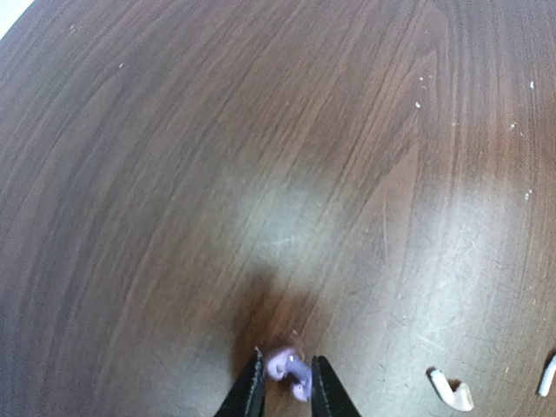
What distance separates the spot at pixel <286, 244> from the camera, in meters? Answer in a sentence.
The camera is separated from the spot at pixel <286, 244> by 0.133m.
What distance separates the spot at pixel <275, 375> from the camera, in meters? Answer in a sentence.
The camera is separated from the spot at pixel <275, 375> by 0.120m.
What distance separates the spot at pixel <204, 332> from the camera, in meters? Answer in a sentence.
The camera is separated from the spot at pixel <204, 332> by 0.124m.
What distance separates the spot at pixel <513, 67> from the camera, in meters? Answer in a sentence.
The camera is separated from the spot at pixel <513, 67> by 0.161m.
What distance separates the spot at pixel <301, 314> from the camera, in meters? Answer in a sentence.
The camera is separated from the spot at pixel <301, 314> by 0.126m.
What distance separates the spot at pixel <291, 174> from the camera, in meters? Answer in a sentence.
The camera is separated from the spot at pixel <291, 174> by 0.140m.
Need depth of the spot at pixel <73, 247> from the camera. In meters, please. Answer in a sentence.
By my estimate, the spot at pixel <73, 247> is 0.132m from the camera.
